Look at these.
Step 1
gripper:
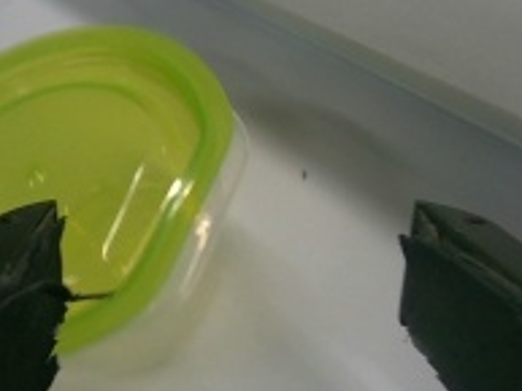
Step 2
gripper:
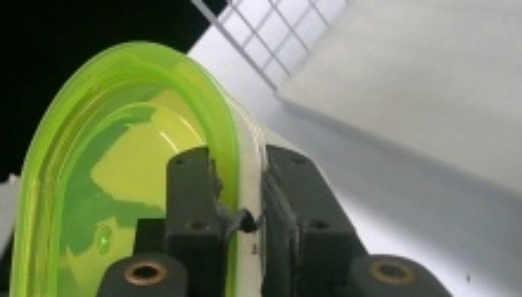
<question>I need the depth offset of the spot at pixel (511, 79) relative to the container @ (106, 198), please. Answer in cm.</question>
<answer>10.8</answer>
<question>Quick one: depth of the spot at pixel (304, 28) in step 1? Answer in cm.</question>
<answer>22.7</answer>
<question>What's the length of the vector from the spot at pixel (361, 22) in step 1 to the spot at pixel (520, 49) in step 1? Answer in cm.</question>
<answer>5.2</answer>
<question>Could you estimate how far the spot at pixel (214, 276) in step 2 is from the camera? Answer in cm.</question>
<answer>8.3</answer>
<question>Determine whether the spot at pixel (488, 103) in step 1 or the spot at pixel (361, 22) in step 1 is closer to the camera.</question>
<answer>spot at pixel (488, 103) in step 1</answer>
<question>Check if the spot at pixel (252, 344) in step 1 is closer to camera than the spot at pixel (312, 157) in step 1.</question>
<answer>yep</answer>
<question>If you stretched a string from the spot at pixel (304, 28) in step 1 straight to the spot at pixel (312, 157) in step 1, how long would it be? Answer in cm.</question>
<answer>5.3</answer>
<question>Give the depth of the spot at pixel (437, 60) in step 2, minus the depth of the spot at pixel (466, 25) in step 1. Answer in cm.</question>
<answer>12.8</answer>
